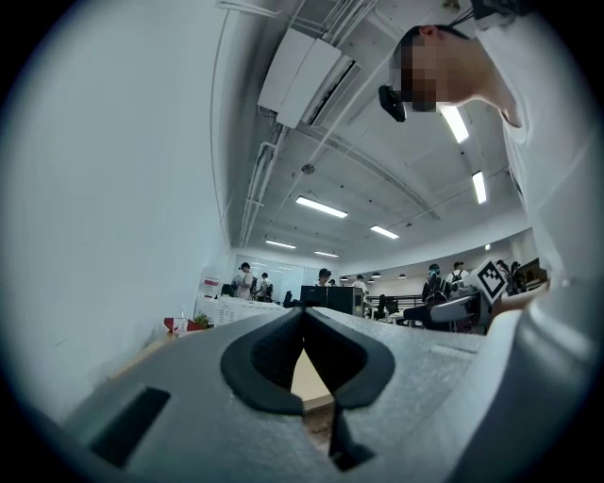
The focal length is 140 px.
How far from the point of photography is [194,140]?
0.689 meters

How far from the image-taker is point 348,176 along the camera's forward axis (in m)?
3.111

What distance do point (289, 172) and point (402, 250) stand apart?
5165 mm

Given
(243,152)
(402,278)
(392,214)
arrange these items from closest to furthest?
(243,152), (392,214), (402,278)

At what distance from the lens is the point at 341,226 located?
5437mm

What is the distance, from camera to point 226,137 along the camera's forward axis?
1305 millimetres

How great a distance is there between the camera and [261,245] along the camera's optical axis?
5.741m

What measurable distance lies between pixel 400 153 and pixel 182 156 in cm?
324.0

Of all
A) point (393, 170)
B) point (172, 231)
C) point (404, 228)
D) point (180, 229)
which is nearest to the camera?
point (172, 231)

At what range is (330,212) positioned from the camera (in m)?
3.138

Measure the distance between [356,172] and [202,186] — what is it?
300.4 cm

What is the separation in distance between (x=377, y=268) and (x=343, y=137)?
16.681 ft

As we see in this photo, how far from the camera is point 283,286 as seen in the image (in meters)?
5.444

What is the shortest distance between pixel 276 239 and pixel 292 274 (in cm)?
164.2

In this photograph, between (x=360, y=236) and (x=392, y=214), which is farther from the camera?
(x=360, y=236)

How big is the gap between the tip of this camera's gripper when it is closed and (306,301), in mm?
2031

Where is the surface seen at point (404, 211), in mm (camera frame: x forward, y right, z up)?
(3963, 3286, 881)

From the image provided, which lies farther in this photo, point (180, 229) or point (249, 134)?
point (249, 134)

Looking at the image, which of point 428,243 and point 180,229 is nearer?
point 180,229

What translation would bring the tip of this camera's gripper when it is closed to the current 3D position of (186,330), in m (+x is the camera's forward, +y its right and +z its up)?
(0.373, -0.544, -0.372)

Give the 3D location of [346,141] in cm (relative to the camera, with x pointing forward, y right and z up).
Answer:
(215.6, 78.7, 173.0)

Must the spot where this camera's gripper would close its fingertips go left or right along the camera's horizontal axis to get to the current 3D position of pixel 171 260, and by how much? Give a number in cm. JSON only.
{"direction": "left", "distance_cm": 99.9}

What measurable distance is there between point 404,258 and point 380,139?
466.2 cm

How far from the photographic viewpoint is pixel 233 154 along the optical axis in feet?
6.272

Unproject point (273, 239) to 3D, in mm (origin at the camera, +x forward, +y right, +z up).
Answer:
(5919, -1214, 0)

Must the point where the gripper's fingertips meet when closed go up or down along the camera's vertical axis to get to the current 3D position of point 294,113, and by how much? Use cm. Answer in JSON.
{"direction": "up", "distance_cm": 145.2}

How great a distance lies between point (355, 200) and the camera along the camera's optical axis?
12.778 feet
